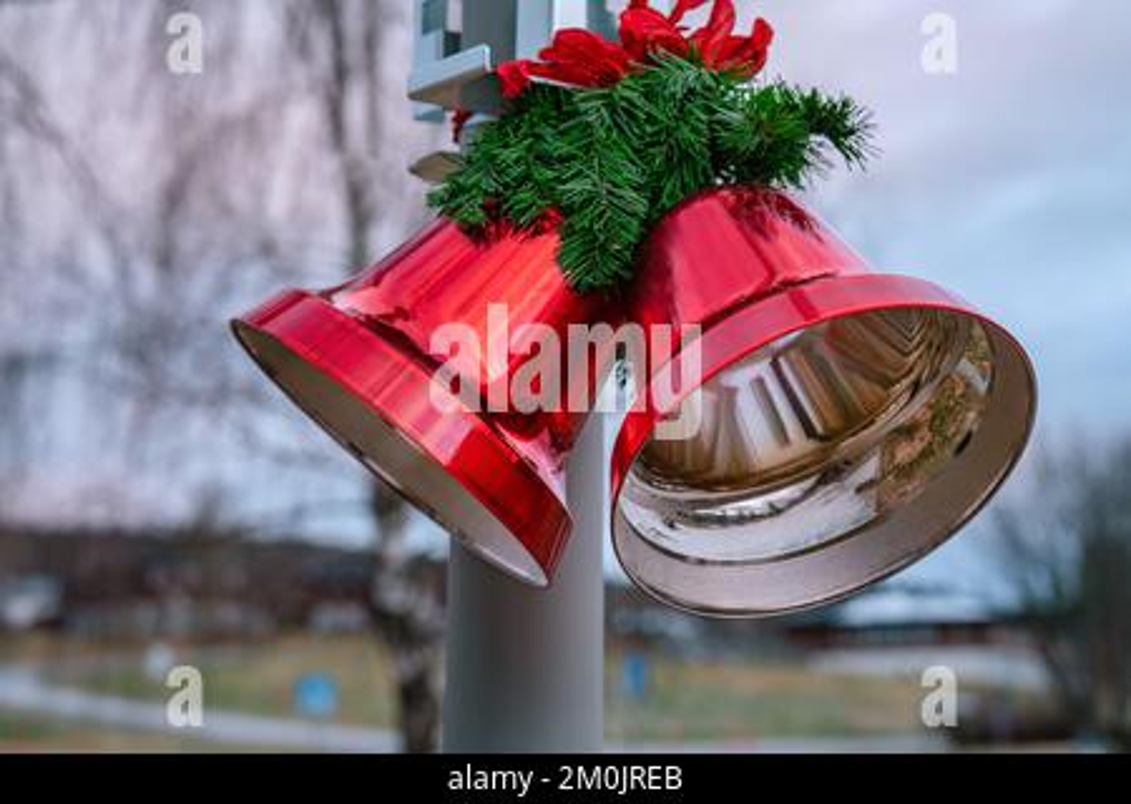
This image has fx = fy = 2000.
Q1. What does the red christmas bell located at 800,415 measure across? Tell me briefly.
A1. Somewhere near 0.29 m.

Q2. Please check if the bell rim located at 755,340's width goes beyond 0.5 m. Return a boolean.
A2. false

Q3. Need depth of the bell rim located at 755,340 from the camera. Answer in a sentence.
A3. That's 1.20 m.

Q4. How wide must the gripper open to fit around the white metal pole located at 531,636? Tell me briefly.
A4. Around 0.12 m across.

